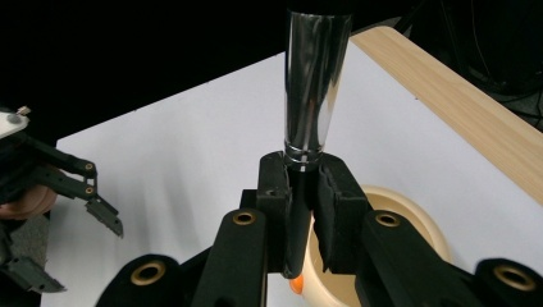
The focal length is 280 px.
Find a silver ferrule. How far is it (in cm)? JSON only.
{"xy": [319, 32], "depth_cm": 6.3}
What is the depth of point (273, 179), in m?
0.082
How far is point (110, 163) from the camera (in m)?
0.396
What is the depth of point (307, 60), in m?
0.067
